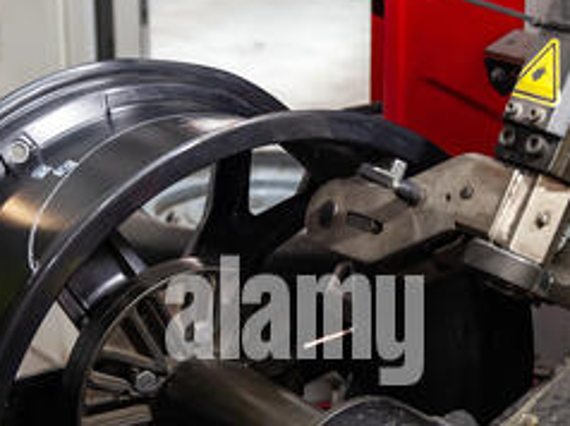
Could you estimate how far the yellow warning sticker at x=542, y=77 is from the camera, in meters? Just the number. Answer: 1.722
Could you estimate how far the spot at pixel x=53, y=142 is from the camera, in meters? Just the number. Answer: 1.757
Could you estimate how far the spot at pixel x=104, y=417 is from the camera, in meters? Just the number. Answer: 1.751
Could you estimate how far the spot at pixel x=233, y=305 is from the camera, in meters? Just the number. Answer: 1.823
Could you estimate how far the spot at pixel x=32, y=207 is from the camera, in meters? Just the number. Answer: 1.679
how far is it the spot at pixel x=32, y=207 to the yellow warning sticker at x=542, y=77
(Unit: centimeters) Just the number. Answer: 48.3
